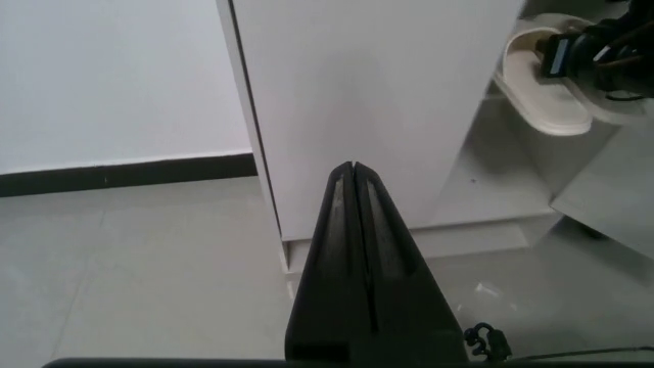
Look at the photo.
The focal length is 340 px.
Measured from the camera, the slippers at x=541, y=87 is 14in away.
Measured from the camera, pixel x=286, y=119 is 12in away.
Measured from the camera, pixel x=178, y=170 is 26in away.
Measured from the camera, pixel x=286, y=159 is 14in away.
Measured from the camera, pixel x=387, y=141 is 14in away.
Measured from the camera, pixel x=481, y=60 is 11in away.
